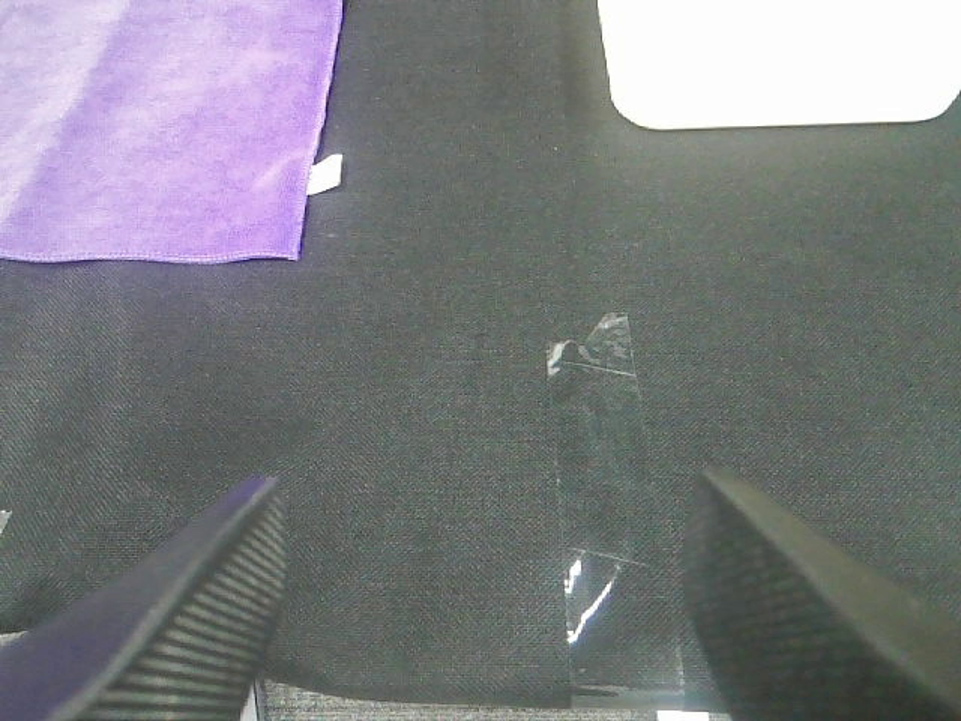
You point straight at the tag located at (326, 176) after moving 8.4 centimetres to the left and 0.1 centimetres up.
